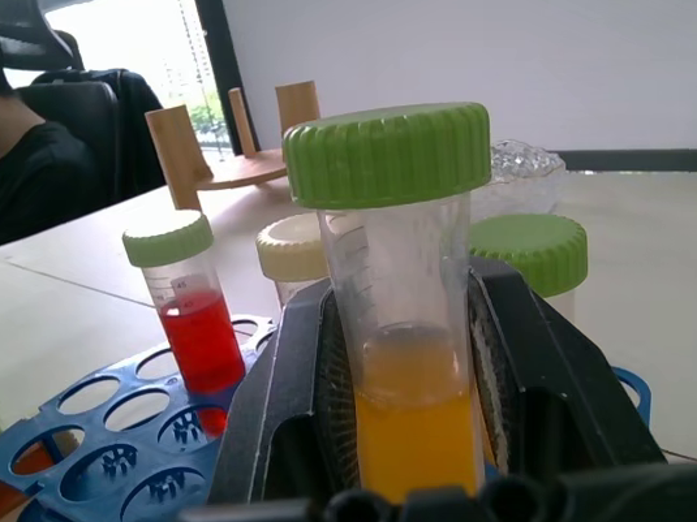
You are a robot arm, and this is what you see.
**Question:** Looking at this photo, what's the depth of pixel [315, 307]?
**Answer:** 8.9 cm.

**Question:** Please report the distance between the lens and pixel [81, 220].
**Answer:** 67.3 cm.

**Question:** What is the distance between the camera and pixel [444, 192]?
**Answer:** 7.6 cm.

